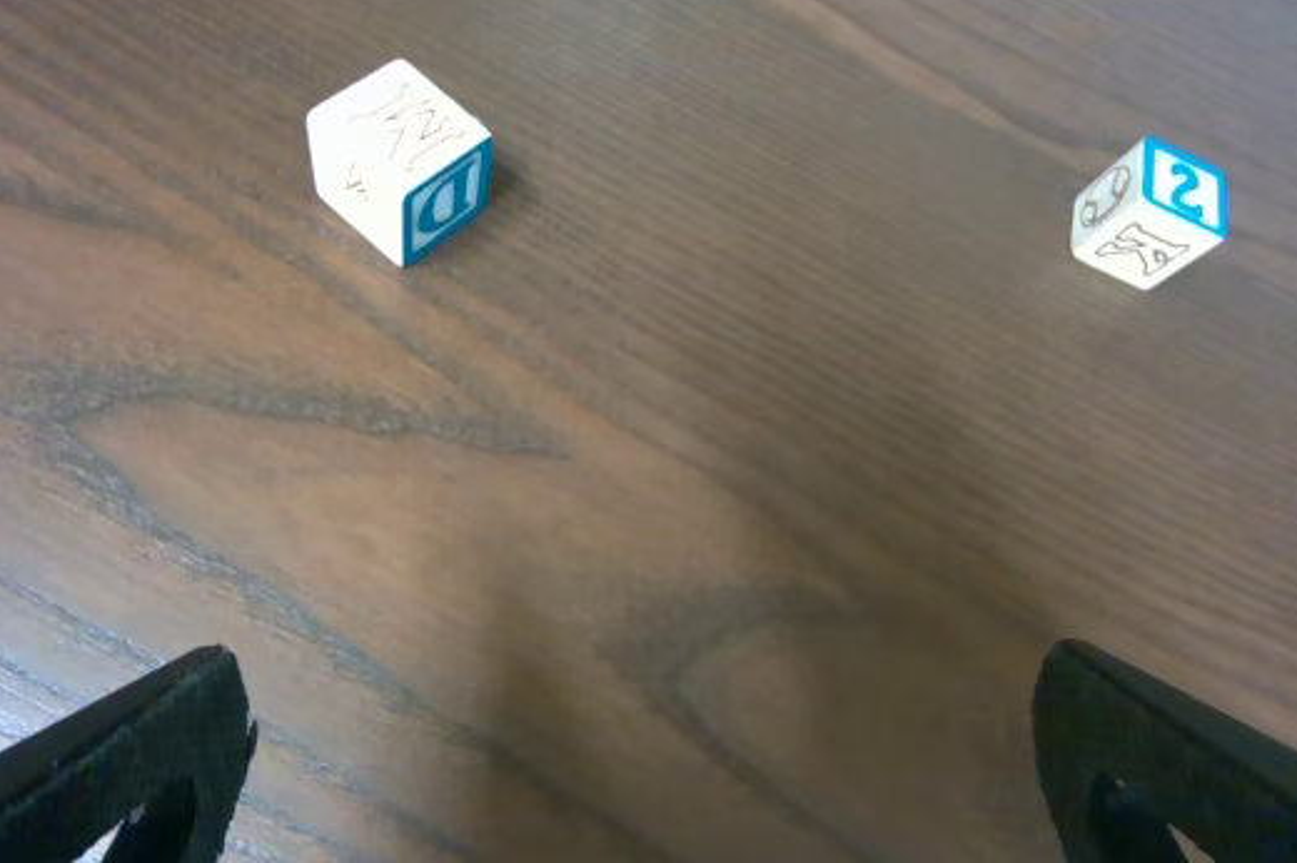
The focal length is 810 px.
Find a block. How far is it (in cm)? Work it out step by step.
Position in the image: (1148, 225)
Edges: (1111, 170), (1189, 260)
Size in the image = sqrt((1189 - 1111)**2 + (260 - 170)**2) = 119 px
Actual size ~ 3.7 cm
Distance from the camera = focal length * actual size / size in the image = 810 * 3.7 / 119 = 25.2 cm
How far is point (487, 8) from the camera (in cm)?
24.5
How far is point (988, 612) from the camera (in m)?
0.20
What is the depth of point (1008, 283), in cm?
25.1
